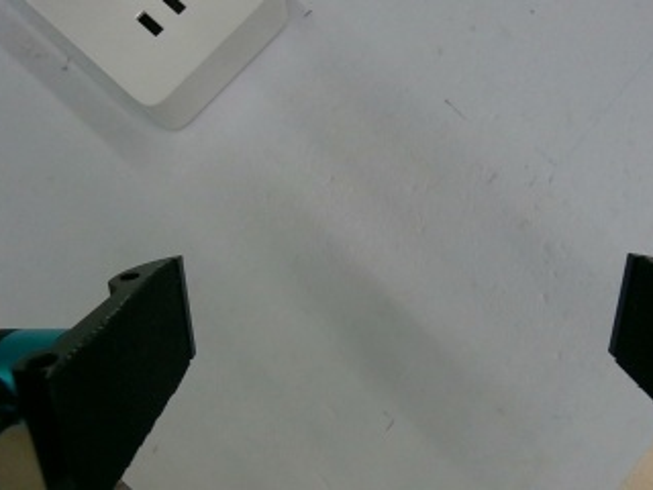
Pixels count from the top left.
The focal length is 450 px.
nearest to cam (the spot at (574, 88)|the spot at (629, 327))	The spot at (629, 327)
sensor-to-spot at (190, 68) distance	19 centimeters
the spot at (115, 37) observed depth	20 centimeters
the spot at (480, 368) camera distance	20 centimeters
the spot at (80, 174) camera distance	22 centimeters
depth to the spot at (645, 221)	21 centimeters
